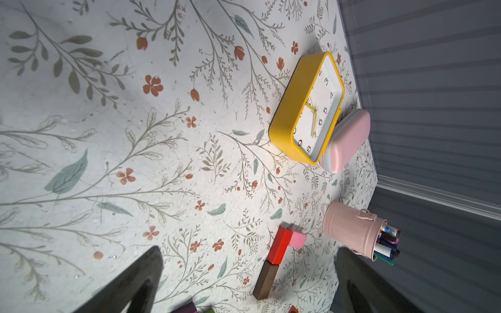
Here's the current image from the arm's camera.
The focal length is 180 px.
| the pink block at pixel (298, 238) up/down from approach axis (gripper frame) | down: 208 millimetres |
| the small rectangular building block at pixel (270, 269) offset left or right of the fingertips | right: 36 millimetres |
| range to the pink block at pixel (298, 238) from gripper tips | 293 millimetres |
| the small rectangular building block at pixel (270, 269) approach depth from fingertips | 131 millimetres |
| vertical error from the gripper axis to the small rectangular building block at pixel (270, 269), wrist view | down: 219 millimetres |
